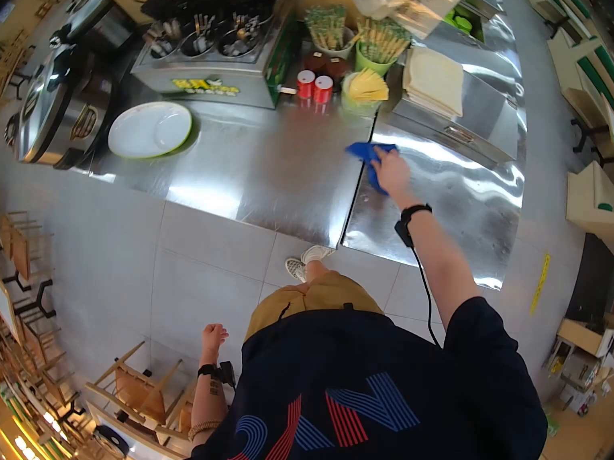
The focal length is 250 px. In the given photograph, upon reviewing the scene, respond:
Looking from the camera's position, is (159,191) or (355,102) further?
(159,191)

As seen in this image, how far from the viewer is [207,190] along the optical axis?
0.678m

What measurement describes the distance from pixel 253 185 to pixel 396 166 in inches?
15.26

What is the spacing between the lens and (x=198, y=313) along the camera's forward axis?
1564 millimetres

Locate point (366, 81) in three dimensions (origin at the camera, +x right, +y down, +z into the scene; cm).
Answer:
(16.6, -41.1, 57.9)

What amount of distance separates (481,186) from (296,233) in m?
0.659

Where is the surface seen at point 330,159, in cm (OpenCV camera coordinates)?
(6.7, -19.7, 67.3)

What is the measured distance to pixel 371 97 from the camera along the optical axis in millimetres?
591

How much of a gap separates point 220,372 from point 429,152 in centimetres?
144.5

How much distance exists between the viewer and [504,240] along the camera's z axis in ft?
2.204

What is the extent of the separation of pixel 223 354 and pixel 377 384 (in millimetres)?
1737

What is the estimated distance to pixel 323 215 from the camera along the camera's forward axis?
67.7cm

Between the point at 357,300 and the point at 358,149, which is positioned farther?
the point at 358,149

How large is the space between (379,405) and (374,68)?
743 mm

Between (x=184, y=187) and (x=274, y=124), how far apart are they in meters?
0.331

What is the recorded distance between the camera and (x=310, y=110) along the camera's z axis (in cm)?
69.3

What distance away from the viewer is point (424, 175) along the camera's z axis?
0.670 m

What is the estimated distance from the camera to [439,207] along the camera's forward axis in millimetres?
680

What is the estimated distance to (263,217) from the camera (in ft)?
2.221

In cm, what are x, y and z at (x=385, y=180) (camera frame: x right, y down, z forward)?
(19.6, -12.4, 58.2)

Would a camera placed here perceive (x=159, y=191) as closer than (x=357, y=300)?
No
